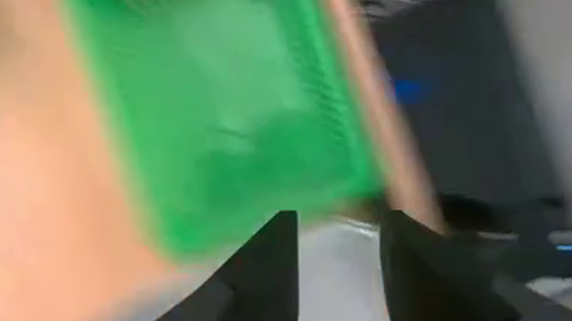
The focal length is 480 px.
shift to point the fingers at the green basket at <203, 28>: Left 7 centimeters / up 3 centimeters.
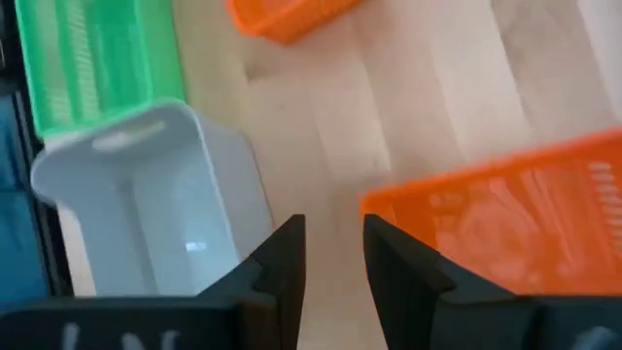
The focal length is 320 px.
shift to point the fingers at the green basket at <100, 45>: Left 21 centimeters / up 7 centimeters.
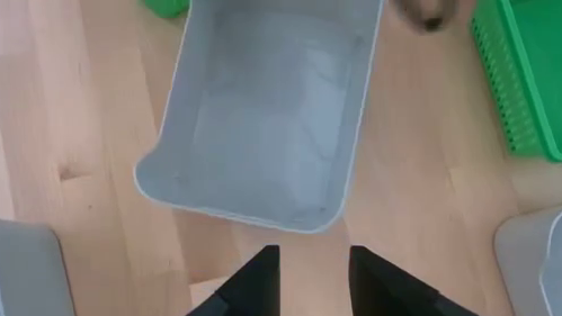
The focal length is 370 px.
shift to point the fingers at the green basket at <559, 45>: Right 22 centimeters / up 7 centimeters.
